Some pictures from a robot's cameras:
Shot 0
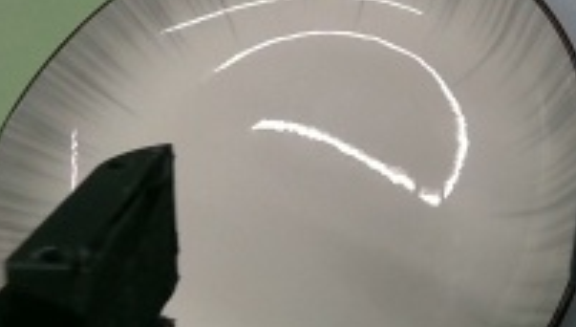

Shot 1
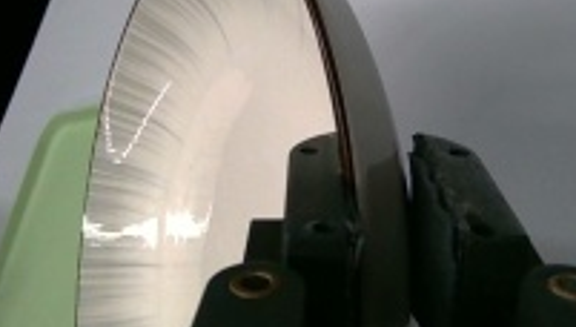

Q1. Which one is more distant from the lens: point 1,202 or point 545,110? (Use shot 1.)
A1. Point 1,202.

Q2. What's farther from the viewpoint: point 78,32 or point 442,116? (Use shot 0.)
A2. Point 78,32.

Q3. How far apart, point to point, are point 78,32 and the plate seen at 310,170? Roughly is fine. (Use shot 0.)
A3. 10 cm.

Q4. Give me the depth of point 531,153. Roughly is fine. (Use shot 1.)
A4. 21 cm.

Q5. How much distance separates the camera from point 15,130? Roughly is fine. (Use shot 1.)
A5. 71 cm.

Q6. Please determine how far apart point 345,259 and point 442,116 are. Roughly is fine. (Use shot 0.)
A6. 5 cm.

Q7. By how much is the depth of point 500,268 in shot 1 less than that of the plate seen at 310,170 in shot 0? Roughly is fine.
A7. 12 cm.

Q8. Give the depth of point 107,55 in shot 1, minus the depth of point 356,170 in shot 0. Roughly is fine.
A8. 37 cm.

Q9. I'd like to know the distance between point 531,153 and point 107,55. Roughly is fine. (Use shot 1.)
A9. 44 cm.

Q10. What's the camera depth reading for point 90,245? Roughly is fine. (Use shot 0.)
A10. 7 cm.

